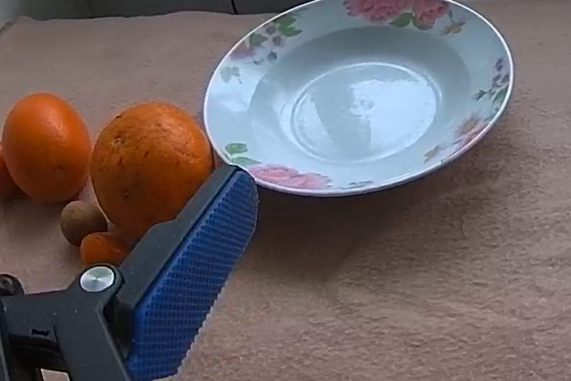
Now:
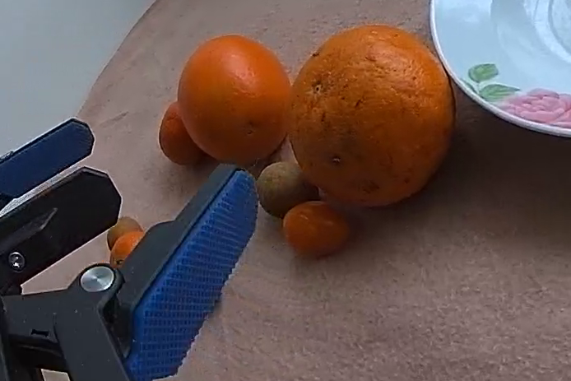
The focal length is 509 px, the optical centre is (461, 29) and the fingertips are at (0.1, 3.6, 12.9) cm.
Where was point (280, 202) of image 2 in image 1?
[78, 231]
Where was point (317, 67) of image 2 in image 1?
[118, 125]
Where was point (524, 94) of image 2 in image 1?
[263, 165]
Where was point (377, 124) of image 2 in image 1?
[158, 171]
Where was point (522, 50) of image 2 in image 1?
[267, 137]
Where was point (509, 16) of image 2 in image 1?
[261, 113]
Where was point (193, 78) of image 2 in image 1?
[17, 122]
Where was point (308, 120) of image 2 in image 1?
[109, 163]
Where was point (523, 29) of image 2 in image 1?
[270, 123]
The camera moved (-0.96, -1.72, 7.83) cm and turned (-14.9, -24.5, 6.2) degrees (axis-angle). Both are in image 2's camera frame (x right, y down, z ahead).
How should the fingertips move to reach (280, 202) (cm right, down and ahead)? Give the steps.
Match in image 1: (78, 231)
Lens distortion: too large to triangulate
Estimated depth ≈ 20.9 cm
Right of the camera ≈ -8.1 cm
Down from the camera ≈ 7.8 cm
Offset = (right, down, depth) − fingertips = (-8.1, 7.8, 20.9) − (0.1, 3.6, 12.9) = (-8.2, 4.2, 8.0) cm
Between the fingers? no
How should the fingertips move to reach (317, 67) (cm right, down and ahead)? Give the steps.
Match in image 1: (118, 125)
Lens distortion: too large to triangulate
Estimated depth ≈ 19.6 cm
Right of the camera ≈ -5.7 cm
Down from the camera ≈ 1.5 cm
Offset = (right, down, depth) − fingertips = (-5.7, 1.5, 19.6) − (0.1, 3.6, 12.9) = (-5.8, -2.1, 6.7) cm
Between the fingers? no
